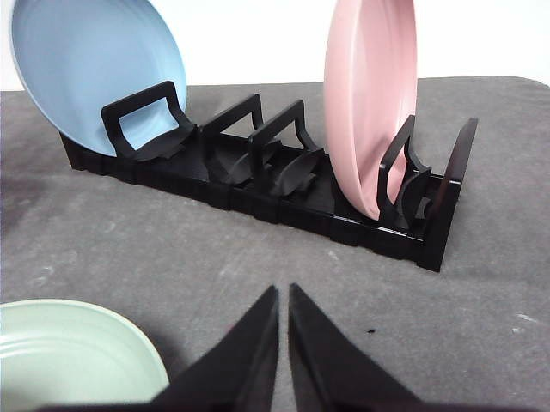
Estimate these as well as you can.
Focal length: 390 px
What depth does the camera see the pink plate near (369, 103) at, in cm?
34.1
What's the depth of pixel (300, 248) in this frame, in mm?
322
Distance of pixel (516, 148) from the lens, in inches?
18.2
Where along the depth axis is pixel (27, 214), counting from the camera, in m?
0.370
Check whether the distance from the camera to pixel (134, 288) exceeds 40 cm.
no
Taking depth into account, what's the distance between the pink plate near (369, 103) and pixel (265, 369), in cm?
29.5
